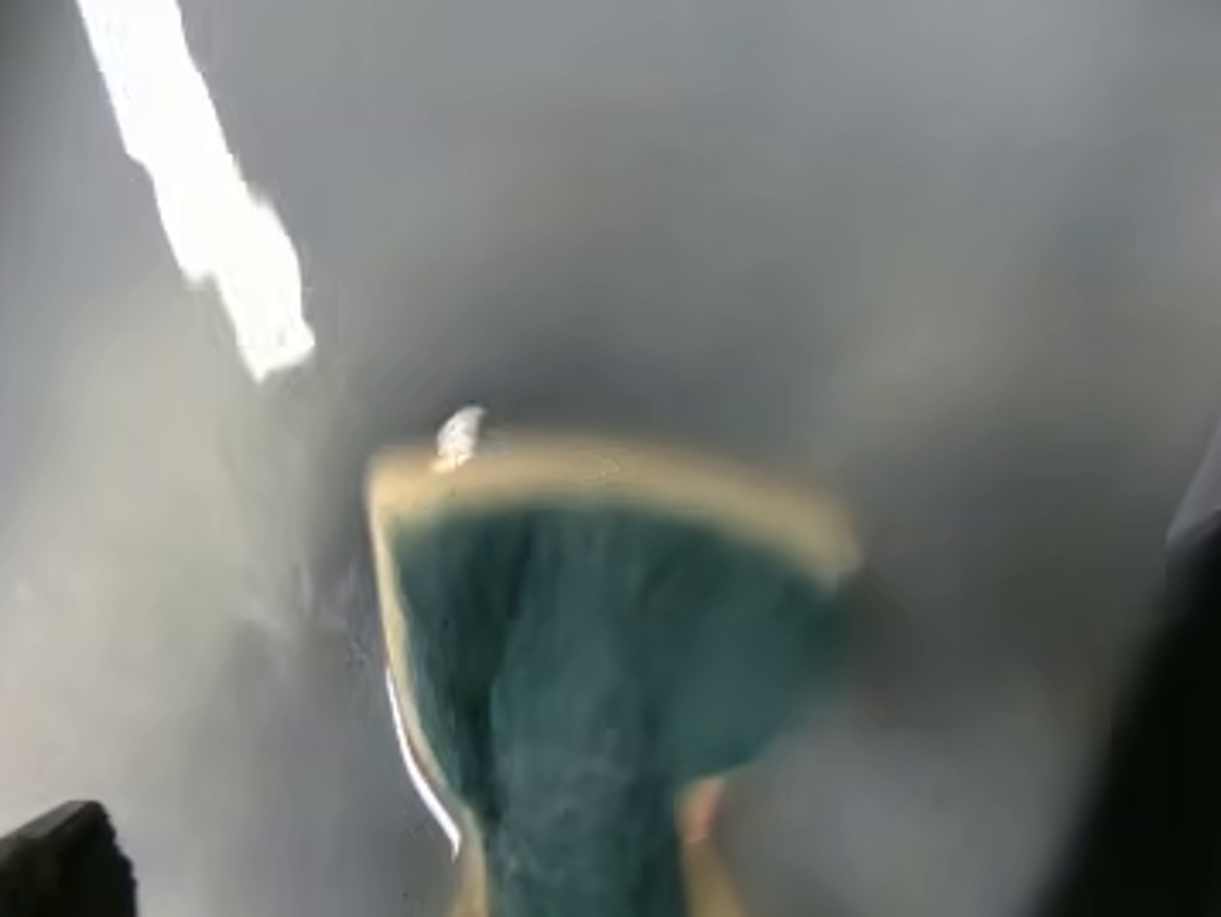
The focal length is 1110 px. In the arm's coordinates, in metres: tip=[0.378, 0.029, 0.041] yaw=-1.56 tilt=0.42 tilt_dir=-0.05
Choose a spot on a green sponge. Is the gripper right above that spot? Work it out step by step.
Green sponge: pixel (589, 709)
Going straight down, the gripper lands at: (661, 806)
Offset right in the picture ≈ -0.007 m
Offset up in the picture ≈ 0.010 m
Picture right, in the arm's axes = (cos(yaw), sin(yaw)) = (cos(-1.56), sin(-1.56)) = (0.011, -1.000)
Picture up, in the arm's axes = (-sin(yaw), cos(yaw)) = (1.000, 0.011)
Move = offset right × picture right + offset up × picture up = -0.007 × (0.011, -1.000) + 0.010 × (1.000, 0.011) = (0.010, 0.007) m
Target = tip + move = (0.378, 0.029) + (0.010, 0.007) = (0.388, 0.036) m
Distance to move = √(0.010² + 0.007²) = 0.012 m
Lined up (within 0.02 m)? 0.012 < 0.02, so yes
